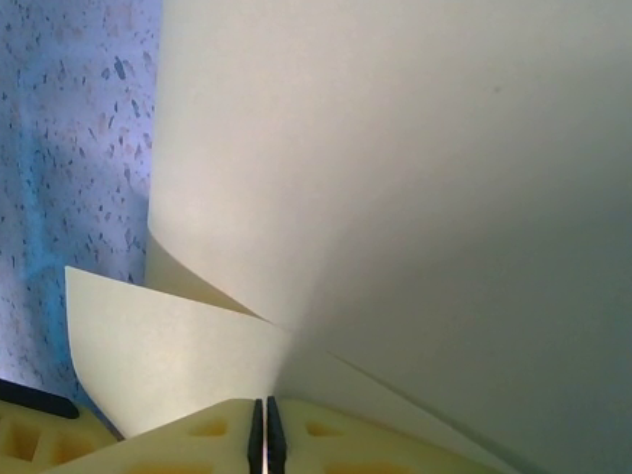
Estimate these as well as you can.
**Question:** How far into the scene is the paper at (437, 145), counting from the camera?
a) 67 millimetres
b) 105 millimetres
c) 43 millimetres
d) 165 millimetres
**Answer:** a)

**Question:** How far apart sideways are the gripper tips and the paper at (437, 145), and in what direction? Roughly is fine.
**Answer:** right 20 millimetres

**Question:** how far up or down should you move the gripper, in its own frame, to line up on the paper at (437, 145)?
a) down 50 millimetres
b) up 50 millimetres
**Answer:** b)

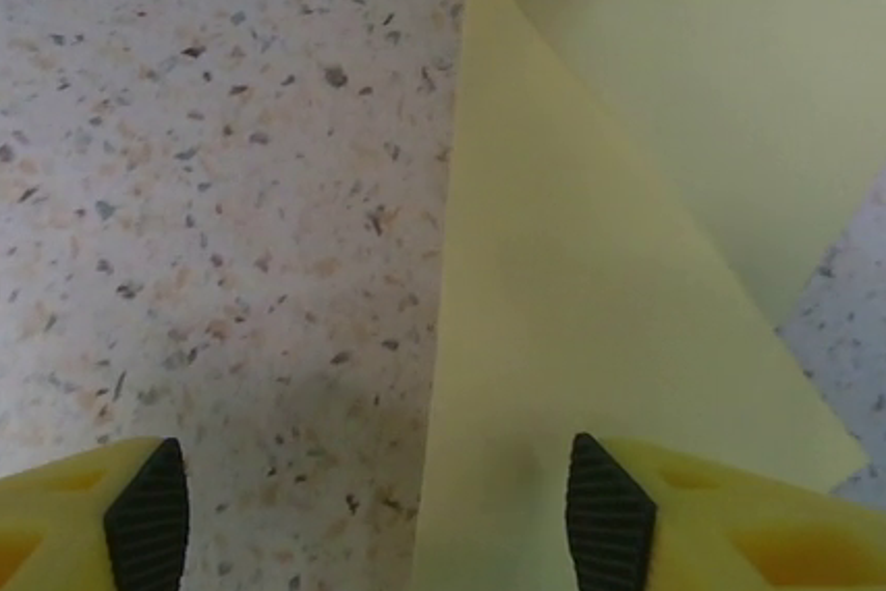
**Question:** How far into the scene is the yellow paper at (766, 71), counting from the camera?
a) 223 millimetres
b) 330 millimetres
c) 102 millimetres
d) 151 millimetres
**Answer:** d)

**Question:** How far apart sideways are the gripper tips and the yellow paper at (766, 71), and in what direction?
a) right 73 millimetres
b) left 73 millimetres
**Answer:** a)

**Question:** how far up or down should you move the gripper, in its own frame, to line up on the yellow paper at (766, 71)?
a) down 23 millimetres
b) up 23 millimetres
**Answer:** b)

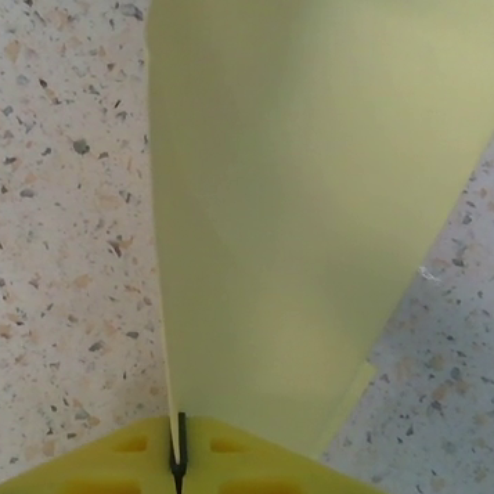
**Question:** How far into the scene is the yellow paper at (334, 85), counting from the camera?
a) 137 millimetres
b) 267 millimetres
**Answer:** a)

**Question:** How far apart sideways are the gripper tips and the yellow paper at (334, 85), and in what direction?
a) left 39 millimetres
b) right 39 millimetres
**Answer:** b)

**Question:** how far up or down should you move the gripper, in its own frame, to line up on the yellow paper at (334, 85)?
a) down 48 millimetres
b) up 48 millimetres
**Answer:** b)

